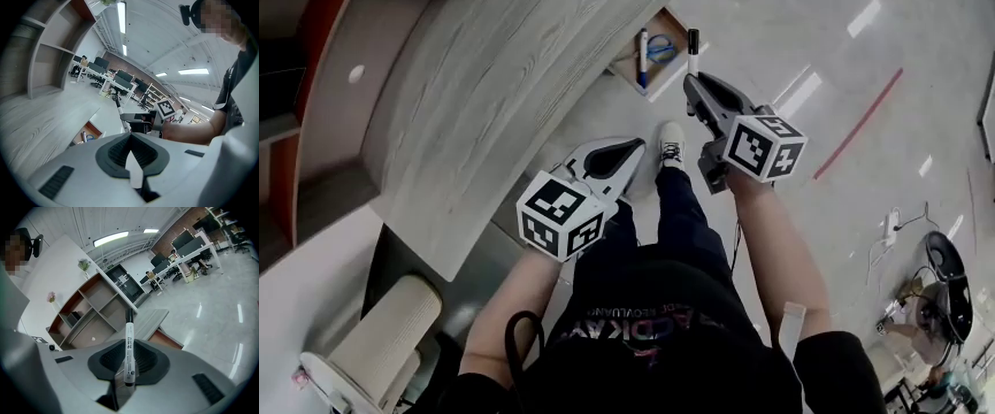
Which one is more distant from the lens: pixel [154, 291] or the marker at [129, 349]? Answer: pixel [154, 291]
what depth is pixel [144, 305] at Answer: 2.512 m
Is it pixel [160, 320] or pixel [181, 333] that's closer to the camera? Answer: pixel [160, 320]
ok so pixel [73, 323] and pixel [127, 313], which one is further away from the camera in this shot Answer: pixel [73, 323]
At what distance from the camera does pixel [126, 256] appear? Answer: 2.765 m
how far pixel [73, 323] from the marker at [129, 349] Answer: 0.599 m
